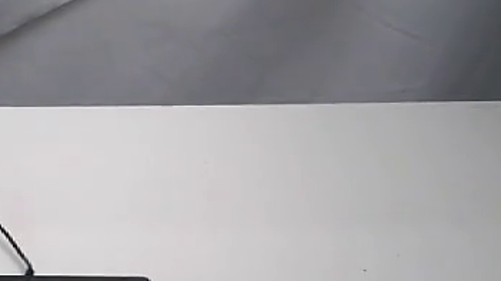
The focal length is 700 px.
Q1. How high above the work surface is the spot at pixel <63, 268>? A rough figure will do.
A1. 0 millimetres.

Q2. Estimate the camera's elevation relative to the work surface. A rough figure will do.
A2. 271 millimetres.

